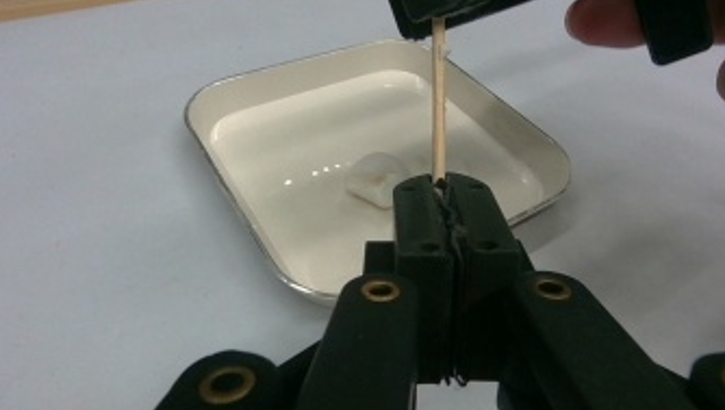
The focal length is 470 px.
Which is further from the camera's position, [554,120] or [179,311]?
[554,120]

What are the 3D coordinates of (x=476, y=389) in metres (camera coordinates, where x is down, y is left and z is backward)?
(0.065, -0.041, -0.165)

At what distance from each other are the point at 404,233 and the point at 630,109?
0.869 feet

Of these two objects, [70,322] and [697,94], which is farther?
[697,94]

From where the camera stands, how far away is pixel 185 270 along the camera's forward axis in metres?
0.194

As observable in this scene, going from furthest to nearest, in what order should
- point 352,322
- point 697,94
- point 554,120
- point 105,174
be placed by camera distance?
1. point 697,94
2. point 554,120
3. point 105,174
4. point 352,322

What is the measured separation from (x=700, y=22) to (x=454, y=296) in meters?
0.130

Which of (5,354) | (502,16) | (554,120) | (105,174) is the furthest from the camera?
(502,16)

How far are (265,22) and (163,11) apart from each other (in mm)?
72

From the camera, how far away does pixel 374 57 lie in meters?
0.289

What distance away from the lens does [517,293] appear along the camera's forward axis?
7.2 centimetres

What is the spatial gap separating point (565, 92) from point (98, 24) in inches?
12.25

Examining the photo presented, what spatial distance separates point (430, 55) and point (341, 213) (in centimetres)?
12.9

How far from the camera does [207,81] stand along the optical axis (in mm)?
285

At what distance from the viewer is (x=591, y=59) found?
0.324 m

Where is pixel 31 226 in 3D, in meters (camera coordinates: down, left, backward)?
(0.009, 0.139, -0.207)

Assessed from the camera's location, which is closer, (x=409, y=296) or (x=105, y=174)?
(x=409, y=296)

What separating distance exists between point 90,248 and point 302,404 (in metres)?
0.181

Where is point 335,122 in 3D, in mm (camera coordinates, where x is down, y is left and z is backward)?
(-45, 14, -259)

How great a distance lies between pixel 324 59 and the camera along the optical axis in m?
0.275

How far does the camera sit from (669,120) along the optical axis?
0.279 m

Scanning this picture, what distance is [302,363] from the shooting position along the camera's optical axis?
68mm

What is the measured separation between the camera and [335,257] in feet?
0.654
